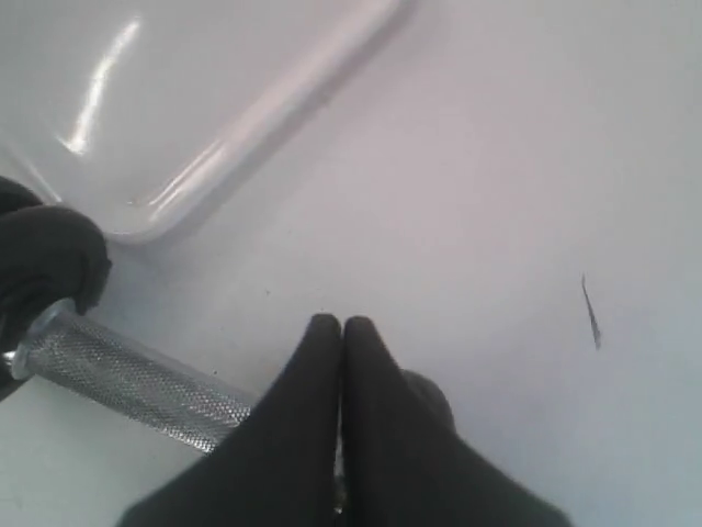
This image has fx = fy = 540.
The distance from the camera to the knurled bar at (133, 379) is 20 cm.
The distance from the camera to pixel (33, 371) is 20 cm.
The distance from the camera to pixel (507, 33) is 27 cm.
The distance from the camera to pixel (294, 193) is 26 cm.
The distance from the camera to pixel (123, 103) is 26 cm.
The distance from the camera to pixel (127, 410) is 20 cm.
